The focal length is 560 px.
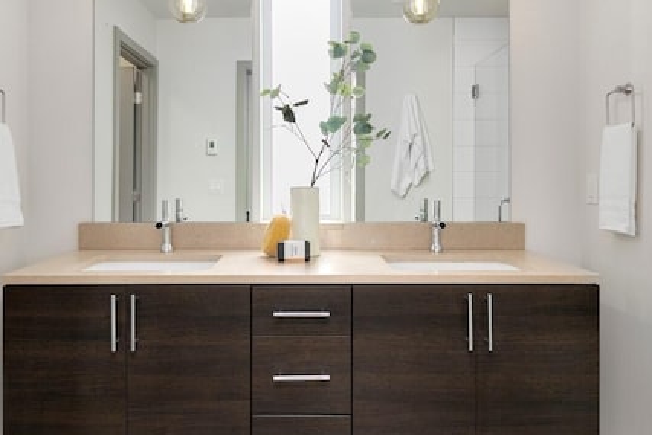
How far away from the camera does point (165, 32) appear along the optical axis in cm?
234

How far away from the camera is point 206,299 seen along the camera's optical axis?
1767 mm

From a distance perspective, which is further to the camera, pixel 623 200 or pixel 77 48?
pixel 77 48

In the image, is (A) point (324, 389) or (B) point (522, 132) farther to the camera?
(B) point (522, 132)

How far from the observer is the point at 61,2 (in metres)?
2.27

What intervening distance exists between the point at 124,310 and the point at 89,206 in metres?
0.77

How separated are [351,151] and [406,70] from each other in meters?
0.42

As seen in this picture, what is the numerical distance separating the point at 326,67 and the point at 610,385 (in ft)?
5.52

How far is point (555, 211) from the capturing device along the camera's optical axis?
2.40 metres

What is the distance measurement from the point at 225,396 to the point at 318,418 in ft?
0.97

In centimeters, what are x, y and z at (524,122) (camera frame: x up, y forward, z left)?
(40, 239, -84)

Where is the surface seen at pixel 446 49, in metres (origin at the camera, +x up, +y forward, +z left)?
(0.72, 2.36, -0.51)

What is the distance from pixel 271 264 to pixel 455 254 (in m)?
0.80

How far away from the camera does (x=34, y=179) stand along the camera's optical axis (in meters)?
2.31

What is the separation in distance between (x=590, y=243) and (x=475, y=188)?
1.63ft

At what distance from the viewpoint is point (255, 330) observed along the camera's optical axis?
1.77 metres

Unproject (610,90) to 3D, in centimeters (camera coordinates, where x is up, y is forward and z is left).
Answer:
(48, 213, -107)

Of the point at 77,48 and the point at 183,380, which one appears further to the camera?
the point at 77,48

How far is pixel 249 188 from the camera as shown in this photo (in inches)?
94.3

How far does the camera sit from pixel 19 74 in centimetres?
220

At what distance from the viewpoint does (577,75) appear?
237 centimetres
